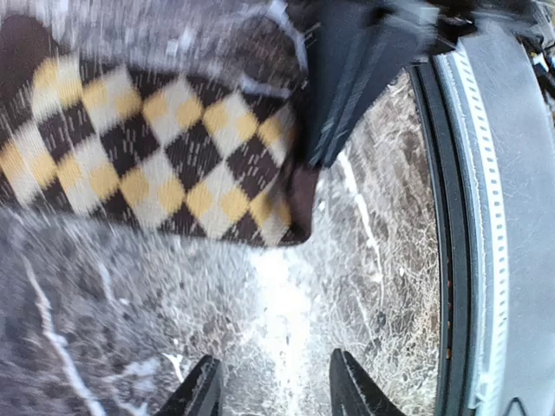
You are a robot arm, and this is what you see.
<question>Looking at the picture, are the fingertips to the right or to the left of the black rail @ (451, 225)? Format: JSON</question>
<answer>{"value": "left"}</answer>
<question>Looking at the black rail @ (451, 225), would the sock @ (166, 147) have to come closer to the camera or go farther from it to end up there? Format: JSON</question>
<answer>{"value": "farther"}</answer>
<question>Along the image's horizontal axis, which side of the sock @ (166, 147) do the jaws fall on? Format: JSON</question>
<answer>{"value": "right"}</answer>
<question>As the frame is displayed, does the black rail @ (451, 225) sit down or up from the sock @ (166, 147)? Format: JSON</question>
<answer>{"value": "down"}</answer>
